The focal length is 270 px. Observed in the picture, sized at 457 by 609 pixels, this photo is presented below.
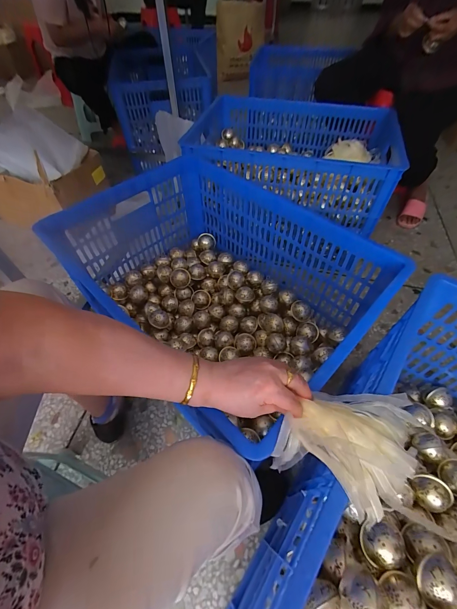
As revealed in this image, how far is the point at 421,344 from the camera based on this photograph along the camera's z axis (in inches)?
23.11

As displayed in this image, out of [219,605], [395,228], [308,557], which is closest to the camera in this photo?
[308,557]

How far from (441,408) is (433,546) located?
0.299 meters

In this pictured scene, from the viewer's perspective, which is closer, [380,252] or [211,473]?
[211,473]

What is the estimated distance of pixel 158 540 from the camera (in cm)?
25.8

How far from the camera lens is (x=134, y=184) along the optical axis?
727 mm

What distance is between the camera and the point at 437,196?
1347 mm

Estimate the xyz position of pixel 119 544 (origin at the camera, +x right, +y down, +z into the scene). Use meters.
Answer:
(-0.101, 0.221, 0.250)

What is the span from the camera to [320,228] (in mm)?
588

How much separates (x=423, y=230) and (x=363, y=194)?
59.3 cm

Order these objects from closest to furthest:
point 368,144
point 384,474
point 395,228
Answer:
1. point 384,474
2. point 368,144
3. point 395,228

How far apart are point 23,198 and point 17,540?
1320mm

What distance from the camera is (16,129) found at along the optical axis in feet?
3.993

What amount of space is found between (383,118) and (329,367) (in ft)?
3.431

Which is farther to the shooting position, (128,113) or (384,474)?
(128,113)

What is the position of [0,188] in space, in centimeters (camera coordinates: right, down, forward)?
(-93.5, -47.6, 111.3)

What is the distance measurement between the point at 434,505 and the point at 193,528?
0.426 meters

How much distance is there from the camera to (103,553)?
0.802ft

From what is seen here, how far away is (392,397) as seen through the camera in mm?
358

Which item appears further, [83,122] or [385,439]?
[83,122]

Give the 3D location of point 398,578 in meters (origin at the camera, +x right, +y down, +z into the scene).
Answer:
(0.233, 0.376, 0.373)

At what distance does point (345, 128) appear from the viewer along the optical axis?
3.370ft

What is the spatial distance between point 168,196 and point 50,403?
0.690m
